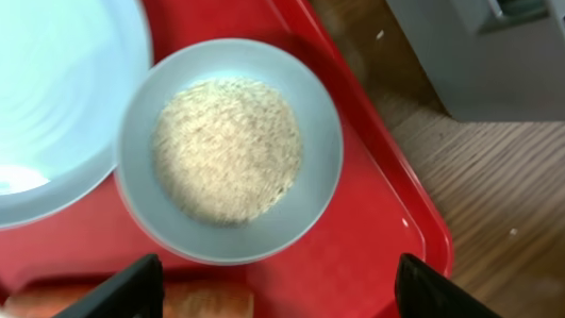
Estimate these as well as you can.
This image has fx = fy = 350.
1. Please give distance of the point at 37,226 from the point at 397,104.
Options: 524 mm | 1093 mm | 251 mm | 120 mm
251 mm
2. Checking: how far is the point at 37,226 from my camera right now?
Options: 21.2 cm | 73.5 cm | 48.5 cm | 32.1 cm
21.2 cm
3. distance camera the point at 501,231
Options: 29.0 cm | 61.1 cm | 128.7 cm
29.0 cm
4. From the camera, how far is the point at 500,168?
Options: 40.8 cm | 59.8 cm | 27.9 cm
27.9 cm
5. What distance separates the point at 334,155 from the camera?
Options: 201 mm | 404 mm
201 mm
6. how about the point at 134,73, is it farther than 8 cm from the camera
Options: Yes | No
Yes
